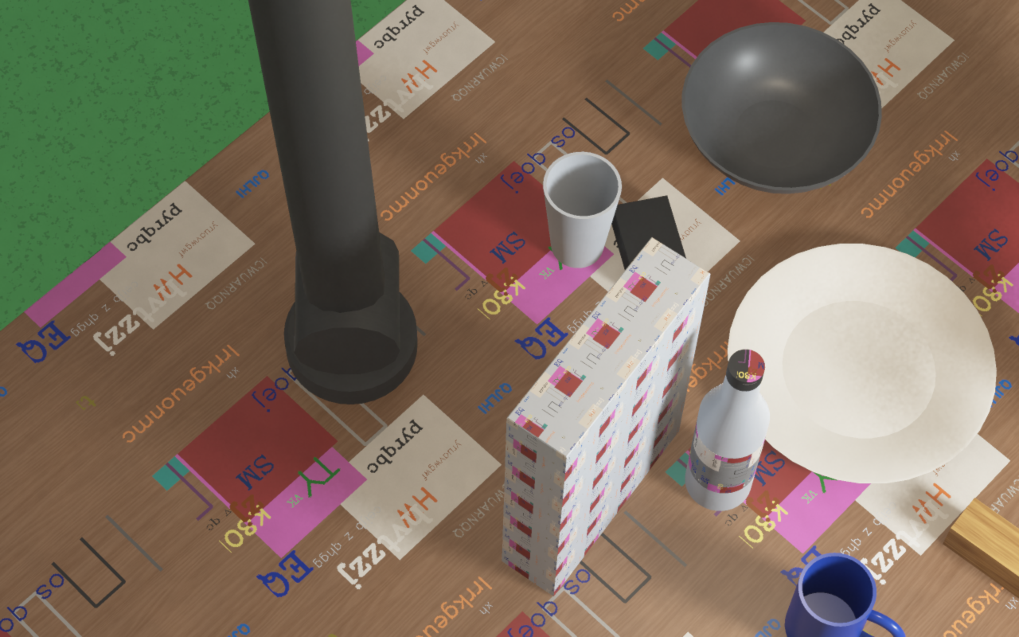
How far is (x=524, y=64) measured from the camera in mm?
2177

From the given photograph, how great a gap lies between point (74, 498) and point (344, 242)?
1.233 feet

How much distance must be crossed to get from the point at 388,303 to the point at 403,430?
13.5 centimetres

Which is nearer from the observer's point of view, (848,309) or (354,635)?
(354,635)

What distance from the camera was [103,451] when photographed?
1976 millimetres

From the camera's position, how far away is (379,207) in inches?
82.61

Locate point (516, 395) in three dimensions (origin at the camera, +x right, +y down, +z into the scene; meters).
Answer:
(0.006, 0.070, 2.008)

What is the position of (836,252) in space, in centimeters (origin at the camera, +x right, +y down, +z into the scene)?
(30.7, -6.2, 206.1)

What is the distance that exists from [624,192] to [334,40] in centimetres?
61.3

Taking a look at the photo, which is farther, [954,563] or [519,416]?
[954,563]

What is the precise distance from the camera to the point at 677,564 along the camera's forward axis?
193.3cm

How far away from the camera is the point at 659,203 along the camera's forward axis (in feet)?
6.796

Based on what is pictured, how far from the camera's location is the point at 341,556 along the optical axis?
76.05 inches

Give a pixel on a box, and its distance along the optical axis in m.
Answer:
(600, 416), 1.674 m

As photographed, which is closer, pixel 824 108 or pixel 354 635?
pixel 354 635

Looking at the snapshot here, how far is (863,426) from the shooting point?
1.994 metres

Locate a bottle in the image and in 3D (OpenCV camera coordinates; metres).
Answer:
[729,435], at (0.184, 0.098, 1.827)

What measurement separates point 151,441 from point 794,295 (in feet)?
1.998

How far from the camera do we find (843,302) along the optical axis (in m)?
2.053
